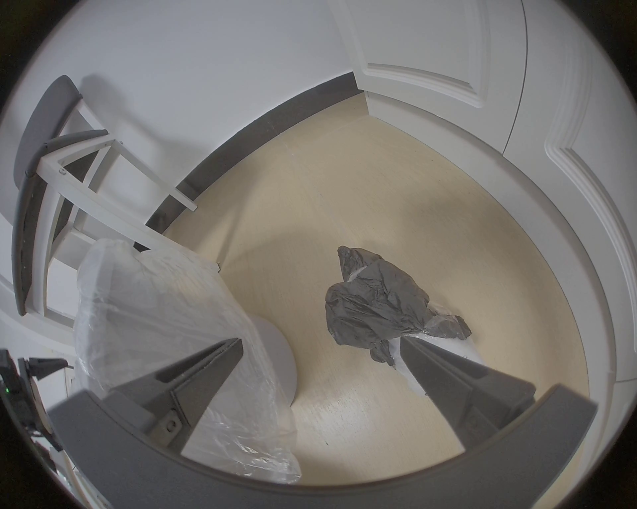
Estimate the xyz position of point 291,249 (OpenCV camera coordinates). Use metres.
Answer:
(-0.051, -0.012, 0.316)

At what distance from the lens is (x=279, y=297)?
28.5 centimetres

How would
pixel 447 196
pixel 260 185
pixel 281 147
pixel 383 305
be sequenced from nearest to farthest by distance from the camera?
pixel 383 305
pixel 447 196
pixel 260 185
pixel 281 147

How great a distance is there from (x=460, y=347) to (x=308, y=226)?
0.947ft

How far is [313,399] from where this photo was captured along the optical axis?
198 mm

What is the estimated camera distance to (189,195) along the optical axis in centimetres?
58.4

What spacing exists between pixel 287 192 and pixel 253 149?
0.36 m

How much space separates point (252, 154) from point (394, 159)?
0.51 metres

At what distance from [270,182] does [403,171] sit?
12.95 inches

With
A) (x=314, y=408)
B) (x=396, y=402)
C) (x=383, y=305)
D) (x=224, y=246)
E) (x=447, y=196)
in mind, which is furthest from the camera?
(x=224, y=246)

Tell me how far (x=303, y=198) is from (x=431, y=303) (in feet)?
1.01

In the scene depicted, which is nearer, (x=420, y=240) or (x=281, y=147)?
(x=420, y=240)

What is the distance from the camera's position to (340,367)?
8.13 inches

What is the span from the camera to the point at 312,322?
0.25 meters

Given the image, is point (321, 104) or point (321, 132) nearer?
point (321, 132)

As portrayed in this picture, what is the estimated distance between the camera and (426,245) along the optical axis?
9.05 inches

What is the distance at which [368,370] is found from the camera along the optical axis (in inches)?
7.59

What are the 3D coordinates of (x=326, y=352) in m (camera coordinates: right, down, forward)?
(0.012, 0.136, 0.222)

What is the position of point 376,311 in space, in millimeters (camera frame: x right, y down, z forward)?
(45, 44, 126)

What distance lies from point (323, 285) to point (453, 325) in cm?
18.3

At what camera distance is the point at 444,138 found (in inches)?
9.39

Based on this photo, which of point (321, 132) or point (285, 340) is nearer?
point (285, 340)

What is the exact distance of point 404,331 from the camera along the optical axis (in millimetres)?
123
